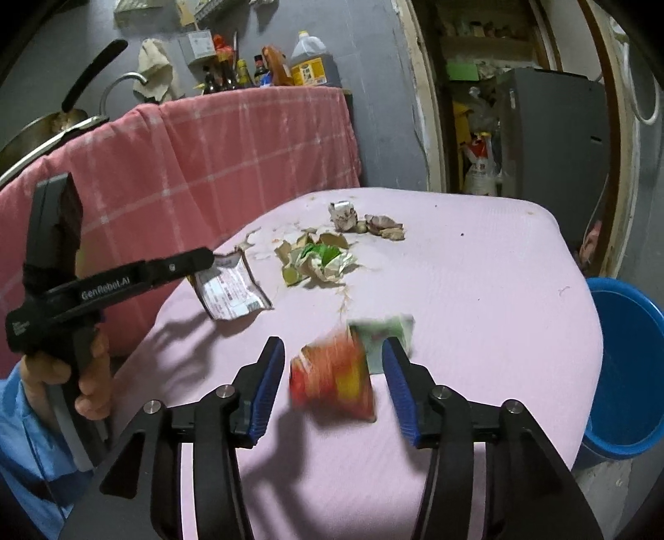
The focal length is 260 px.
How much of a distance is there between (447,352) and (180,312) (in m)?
0.253

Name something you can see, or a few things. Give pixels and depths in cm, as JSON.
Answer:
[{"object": "blurred red-and-green wrapper", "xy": [340, 370], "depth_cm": 10.5}]

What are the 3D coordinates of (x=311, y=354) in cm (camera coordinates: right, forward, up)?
(-0.8, 11.3, -3.6)

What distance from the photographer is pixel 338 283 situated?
201 millimetres

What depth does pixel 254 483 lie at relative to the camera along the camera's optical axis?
0.094 m

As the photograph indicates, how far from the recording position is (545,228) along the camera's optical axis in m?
0.211

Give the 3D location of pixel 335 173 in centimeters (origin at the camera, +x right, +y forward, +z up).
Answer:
(1.7, 63.8, 27.4)

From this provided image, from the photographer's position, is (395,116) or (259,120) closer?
(259,120)

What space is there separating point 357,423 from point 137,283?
0.143 m

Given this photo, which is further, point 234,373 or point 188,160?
point 188,160

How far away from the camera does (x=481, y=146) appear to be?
1.224 meters

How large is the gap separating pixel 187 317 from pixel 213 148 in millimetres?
270

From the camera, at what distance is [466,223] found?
0.259 metres

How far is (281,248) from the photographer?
229 mm

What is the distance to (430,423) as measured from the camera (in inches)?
2.47

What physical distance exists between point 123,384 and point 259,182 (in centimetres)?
39.8

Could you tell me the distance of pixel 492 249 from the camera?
0.204 meters

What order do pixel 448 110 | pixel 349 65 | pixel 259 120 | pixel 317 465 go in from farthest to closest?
pixel 448 110, pixel 349 65, pixel 259 120, pixel 317 465
